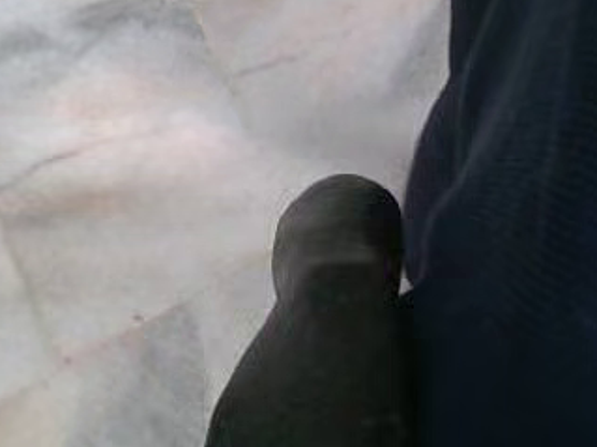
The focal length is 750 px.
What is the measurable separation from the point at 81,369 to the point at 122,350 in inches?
1.70

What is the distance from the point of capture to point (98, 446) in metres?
0.741

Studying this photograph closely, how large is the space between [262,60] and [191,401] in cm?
36.7

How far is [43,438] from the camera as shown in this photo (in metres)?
0.746

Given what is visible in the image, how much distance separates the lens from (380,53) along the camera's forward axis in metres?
0.816

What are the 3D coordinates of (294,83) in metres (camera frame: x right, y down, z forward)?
(-0.002, -0.154, 0.815)

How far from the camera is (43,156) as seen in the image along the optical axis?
81.5cm

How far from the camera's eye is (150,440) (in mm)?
738

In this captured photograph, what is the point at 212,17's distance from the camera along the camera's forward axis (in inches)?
33.13

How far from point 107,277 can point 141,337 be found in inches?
2.81

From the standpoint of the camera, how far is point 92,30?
84.7 centimetres

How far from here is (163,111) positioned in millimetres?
819

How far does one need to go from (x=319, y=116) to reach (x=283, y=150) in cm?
5.3

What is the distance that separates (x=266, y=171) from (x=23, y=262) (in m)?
0.265

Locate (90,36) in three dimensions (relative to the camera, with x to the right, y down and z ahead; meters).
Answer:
(-0.230, -0.210, 0.846)

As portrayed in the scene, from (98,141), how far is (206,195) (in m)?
0.134

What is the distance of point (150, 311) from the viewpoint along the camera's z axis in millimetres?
768

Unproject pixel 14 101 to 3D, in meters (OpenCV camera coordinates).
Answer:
(-0.308, -0.133, 0.833)
